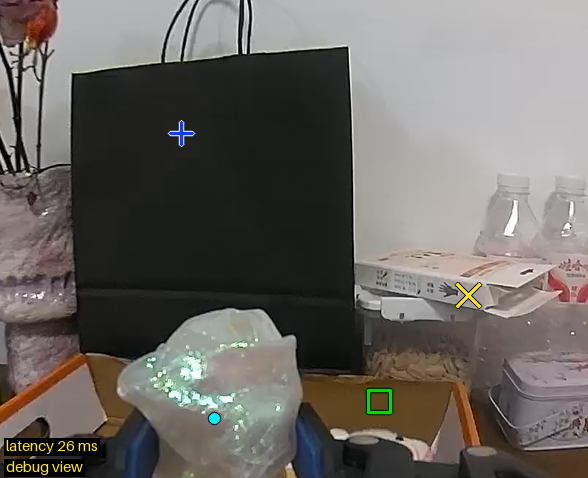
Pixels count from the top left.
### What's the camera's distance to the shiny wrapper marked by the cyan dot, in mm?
117 millimeters.

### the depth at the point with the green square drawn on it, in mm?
414 millimeters.

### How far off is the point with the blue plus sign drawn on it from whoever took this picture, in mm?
443 millimeters.

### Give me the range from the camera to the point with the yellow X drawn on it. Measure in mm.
401 millimeters.

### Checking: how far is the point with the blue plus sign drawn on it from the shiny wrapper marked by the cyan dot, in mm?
359 millimeters.

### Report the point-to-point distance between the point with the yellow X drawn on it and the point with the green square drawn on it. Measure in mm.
109 millimeters.

